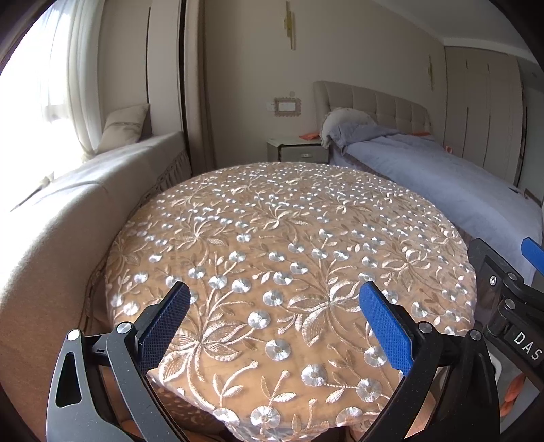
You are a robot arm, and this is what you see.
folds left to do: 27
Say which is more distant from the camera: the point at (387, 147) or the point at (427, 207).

The point at (387, 147).

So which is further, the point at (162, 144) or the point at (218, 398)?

The point at (162, 144).

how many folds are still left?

There are 27 folds left to do.

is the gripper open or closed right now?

Open

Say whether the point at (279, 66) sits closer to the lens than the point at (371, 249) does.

Nope.

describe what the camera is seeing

A bedroom with a large brown floral-patterned cloth spread out in the middle, a bed with bluish-grey bedding on the right, a sofa-like seat by a bright window on the left, and black gripper parts in the foreground.

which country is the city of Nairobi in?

Nairobi is in Kenya.

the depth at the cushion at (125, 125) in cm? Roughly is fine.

104 cm.

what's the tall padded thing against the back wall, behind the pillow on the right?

A bed headboard

